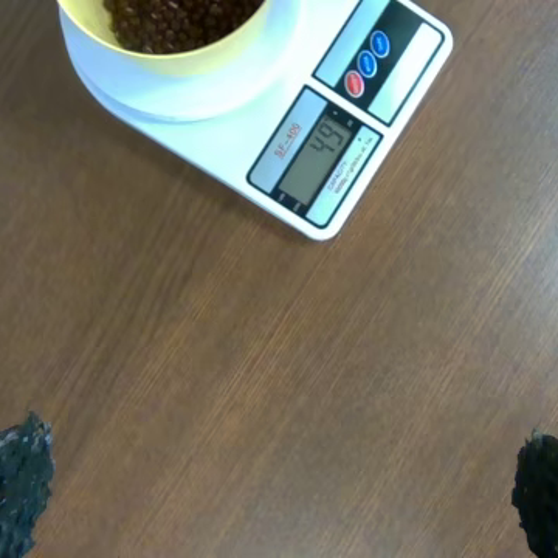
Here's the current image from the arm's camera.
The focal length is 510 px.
Am I supposed to move up or down in my camera frame to point at the display at (330, 137)? Tell me briefly.
Answer: I'd say up.
Am I supposed to move up or down in my camera frame to point at the scale at (285, 123)? Tell me briefly.
Answer: I'd say up.
Am I supposed to move up or down in my camera frame to point at the bowl at (192, 62)? Tell me briefly.
Answer: I'd say up.
My fingers vs the bowl at (192, 62): how far apart, left to right? Tell me briefly.
Answer: Just about 4.9 cm left.
How far in front of the tool tip does the display at (330, 137) sit along the tool axis, ignoring sideways offset? Tell me briefly.
Answer: 23.2 cm forward.
Does the display at (330, 137) lie on the left-hand or right-hand side of the gripper? Tell me briefly.
Answer: I'd say right.
